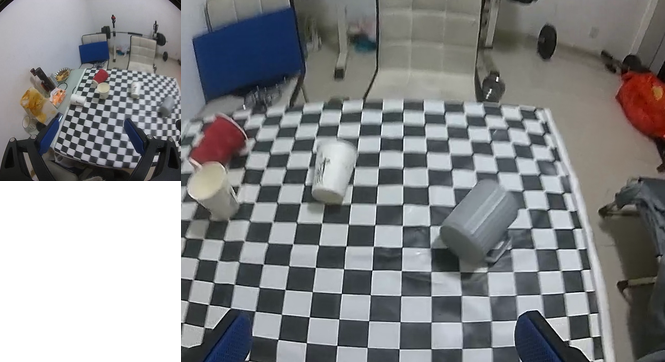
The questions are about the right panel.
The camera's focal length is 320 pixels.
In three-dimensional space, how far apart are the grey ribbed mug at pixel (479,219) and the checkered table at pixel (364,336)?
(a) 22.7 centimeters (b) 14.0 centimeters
a
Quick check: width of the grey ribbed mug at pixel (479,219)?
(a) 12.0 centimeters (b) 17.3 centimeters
a
